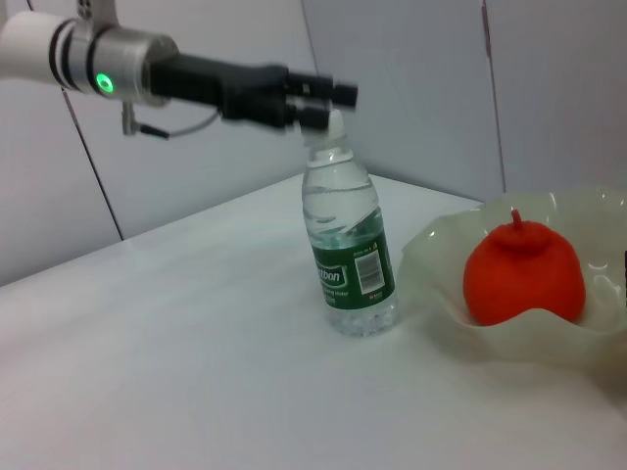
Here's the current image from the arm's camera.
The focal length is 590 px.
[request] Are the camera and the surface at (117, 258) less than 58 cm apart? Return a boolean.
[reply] False
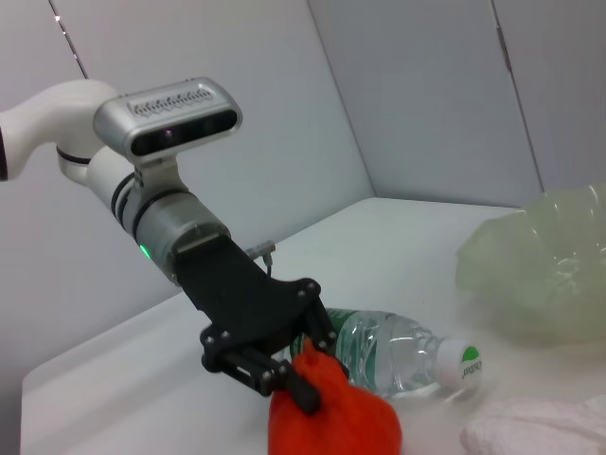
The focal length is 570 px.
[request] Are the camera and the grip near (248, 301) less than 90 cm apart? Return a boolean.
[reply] True
